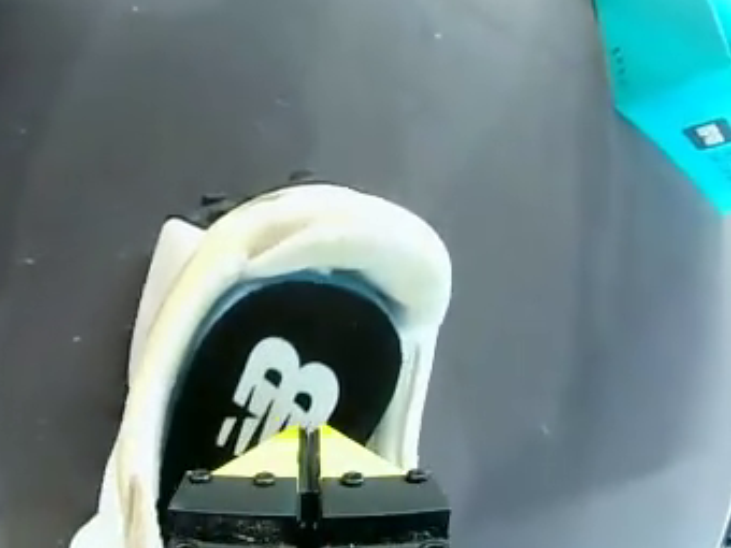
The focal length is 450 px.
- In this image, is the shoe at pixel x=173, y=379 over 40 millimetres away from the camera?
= yes
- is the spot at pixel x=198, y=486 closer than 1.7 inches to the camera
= no
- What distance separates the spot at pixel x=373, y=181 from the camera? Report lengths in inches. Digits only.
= 9.2
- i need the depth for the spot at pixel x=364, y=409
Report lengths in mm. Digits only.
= 118
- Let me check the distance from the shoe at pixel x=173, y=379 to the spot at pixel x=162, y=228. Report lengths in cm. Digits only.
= 10.3
